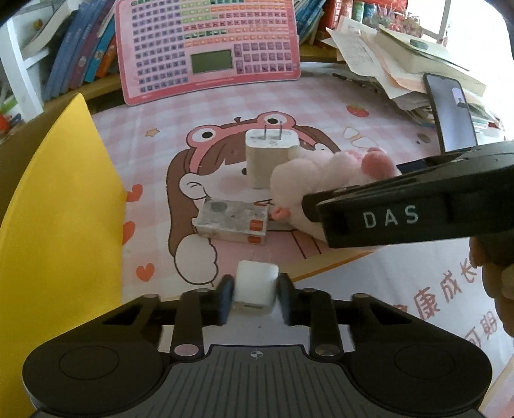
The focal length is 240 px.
The pale tissue pack @ (222, 219) has a width of 3.2 centimeters.
Judging from the image, the pale tissue pack @ (222, 219) is about 5.5 centimeters long.
The distance from the camera to the pale tissue pack @ (222, 219) is 18.5 centimeters.
